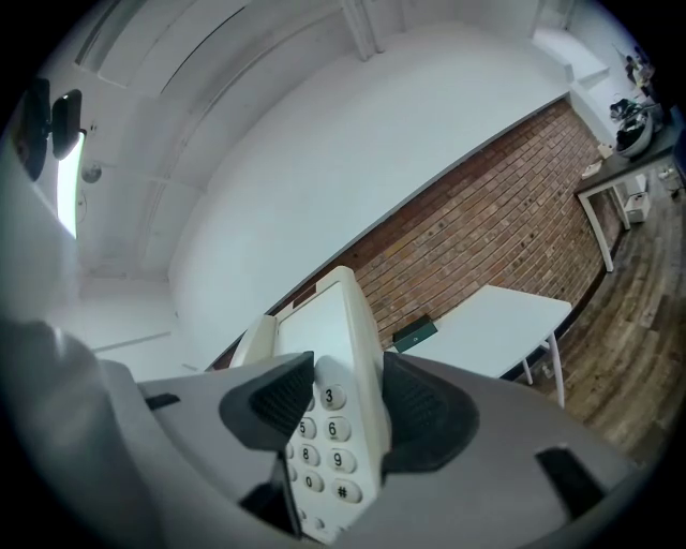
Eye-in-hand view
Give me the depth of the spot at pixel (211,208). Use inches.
51.5 in
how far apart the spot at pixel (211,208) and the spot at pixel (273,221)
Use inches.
36.9 in
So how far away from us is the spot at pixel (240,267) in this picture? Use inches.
46.5 in
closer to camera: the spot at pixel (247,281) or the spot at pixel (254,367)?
the spot at pixel (254,367)
